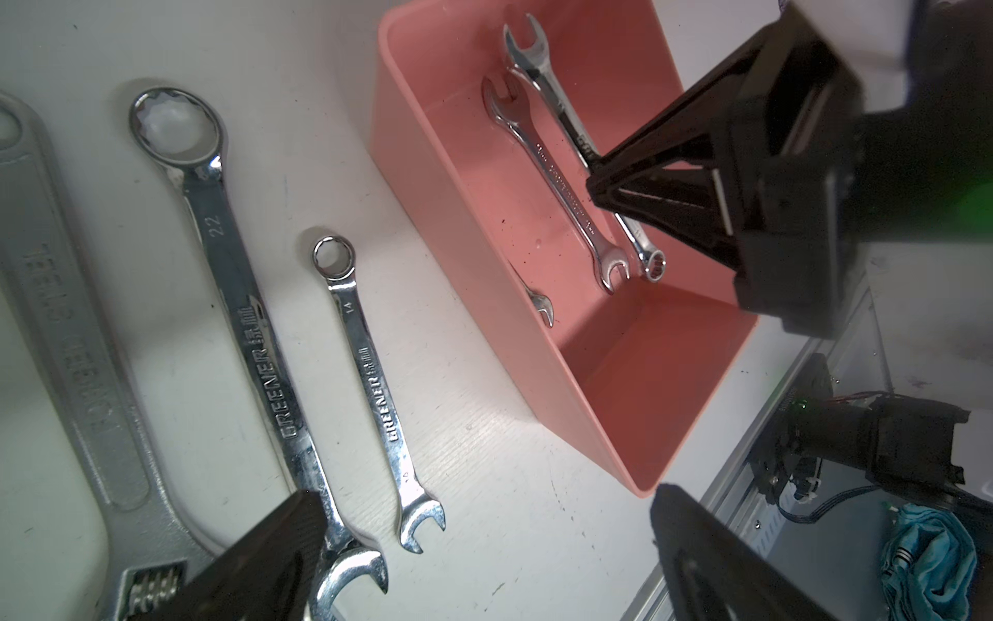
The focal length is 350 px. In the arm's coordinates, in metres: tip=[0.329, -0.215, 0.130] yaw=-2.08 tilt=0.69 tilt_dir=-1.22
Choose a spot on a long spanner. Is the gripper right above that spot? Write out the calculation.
Long spanner: pixel (177, 132)
Where the gripper would land: (395, 408)
Error right in the picture: about -0.097 m
Error up in the picture: about 0.125 m
Picture right, in the arm's axes = (cos(yaw), sin(yaw)) = (cos(-2.08), sin(-2.08)) = (-0.487, -0.873)
Picture up, in the arm's axes = (-sin(yaw), cos(yaw)) = (0.873, -0.487)
Move = error right * picture right + error up * picture up = -0.097 * (-0.487, -0.873) + 0.125 * (0.873, -0.487) = (0.156, 0.024) m
Target = tip + move = (0.329, -0.215) + (0.156, 0.024) = (0.485, -0.191) m
Length of the move = sqrt(0.156^2 + 0.024^2) = 0.158 m
Lined up (within 0.02 m)? 0.158 >= 0.02, so no
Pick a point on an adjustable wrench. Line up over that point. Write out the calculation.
Adjustable wrench: pixel (156, 555)
Where the gripper would land: (395, 408)
Error right in the picture: about -0.100 m
Error up in the picture: about -0.046 m
Picture right, in the arm's axes = (cos(yaw), sin(yaw)) = (cos(-2.08), sin(-2.08)) = (-0.487, -0.873)
Picture up, in the arm's axes = (-sin(yaw), cos(yaw)) = (0.873, -0.487)
Move = error right * picture right + error up * picture up = -0.100 * (-0.487, -0.873) + (-0.046) * (0.873, -0.487) = (0.009, 0.110) m
Target = tip + move = (0.329, -0.215) + (0.009, 0.110) = (0.338, -0.105) m
Length of the move = sqrt(0.009^2 + 0.110^2) = 0.110 m
Lined up before the move (within 0.02 m)? 0.110 >= 0.02, so no
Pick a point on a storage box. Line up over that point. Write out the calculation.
Storage box: pixel (618, 376)
Where the gripper would land: (395, 408)
Error right in the picture: about 0.158 m
Error up in the picture: about 0.007 m
Picture right, in the arm's axes = (cos(yaw), sin(yaw)) = (cos(-2.08), sin(-2.08)) = (-0.487, -0.873)
Picture up, in the arm's axes = (-sin(yaw), cos(yaw)) = (0.873, -0.487)
Move = error right * picture right + error up * picture up = 0.158 * (-0.487, -0.873) + 0.007 * (0.873, -0.487) = (-0.071, -0.141) m
Target = tip + move = (0.329, -0.215) + (-0.071, -0.141) = (0.258, -0.356) m
Length of the move = sqrt((-0.071)^2 + (-0.141)^2) = 0.158 m
Lined up before the move (within 0.02 m)? 0.158 >= 0.02, so no
